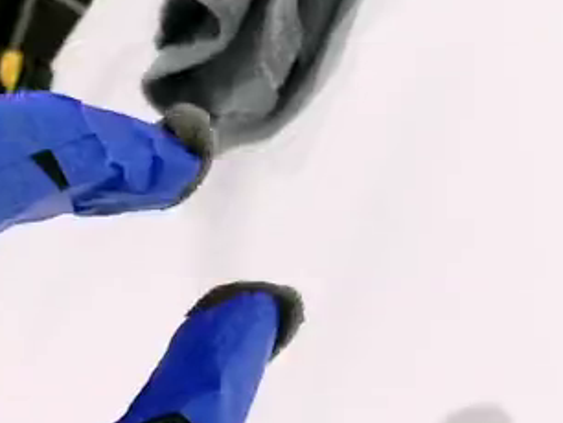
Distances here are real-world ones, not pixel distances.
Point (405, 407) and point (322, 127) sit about 12.6 cm from each other.
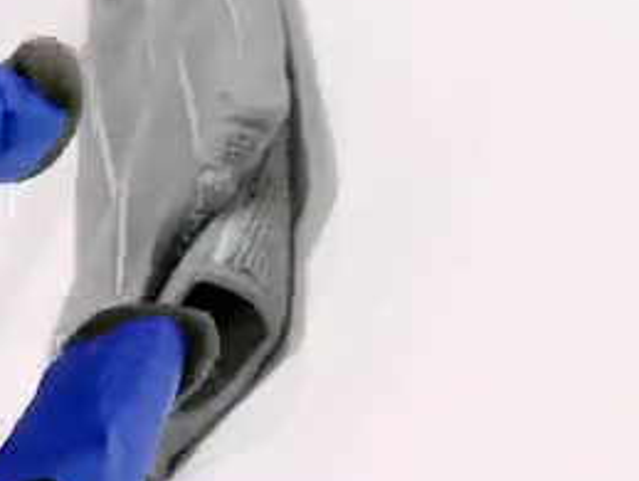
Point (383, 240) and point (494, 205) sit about 3.4 cm from each other.
